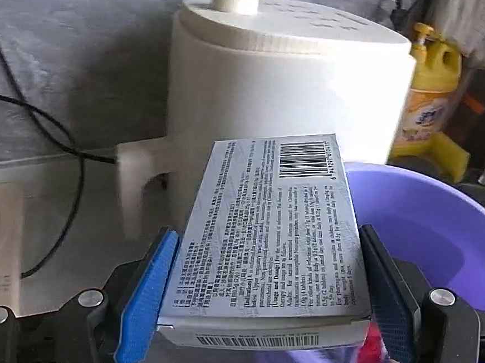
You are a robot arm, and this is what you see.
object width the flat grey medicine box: 6 cm
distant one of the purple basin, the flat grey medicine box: The purple basin
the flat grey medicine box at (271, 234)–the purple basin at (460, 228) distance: 20 cm
